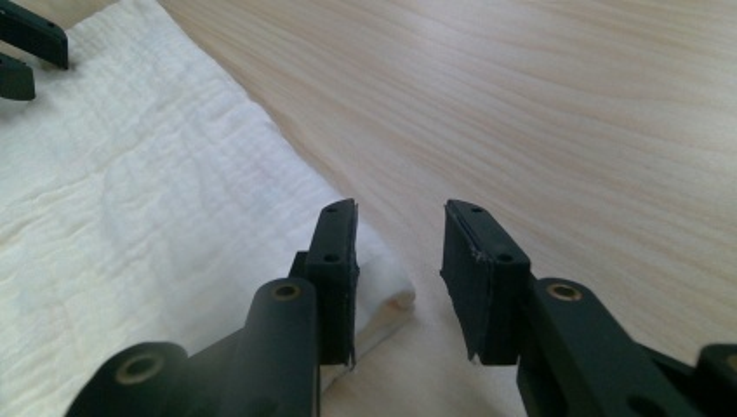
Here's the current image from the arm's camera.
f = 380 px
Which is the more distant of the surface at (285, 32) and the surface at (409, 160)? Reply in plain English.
Of the two, the surface at (285, 32) and the surface at (409, 160), the farther is the surface at (285, 32).
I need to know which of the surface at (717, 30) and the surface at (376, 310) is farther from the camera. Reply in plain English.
Depth comparison of the surface at (717, 30) and the surface at (376, 310): the farther is the surface at (717, 30).
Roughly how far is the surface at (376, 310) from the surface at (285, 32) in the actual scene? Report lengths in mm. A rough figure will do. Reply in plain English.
A straight line from the surface at (376, 310) to the surface at (285, 32) would be 187 mm long.
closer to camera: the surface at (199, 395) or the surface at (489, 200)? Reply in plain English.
Between the surface at (489, 200) and the surface at (199, 395), the nearer to the camera turns out to be the surface at (199, 395).
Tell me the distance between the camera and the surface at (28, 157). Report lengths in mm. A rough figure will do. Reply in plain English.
The surface at (28, 157) has a depth from the camera of 188 mm.
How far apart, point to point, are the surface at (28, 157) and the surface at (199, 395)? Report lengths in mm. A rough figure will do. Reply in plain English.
Taking depth into account, the surface at (28, 157) and the surface at (199, 395) are 208 mm apart.
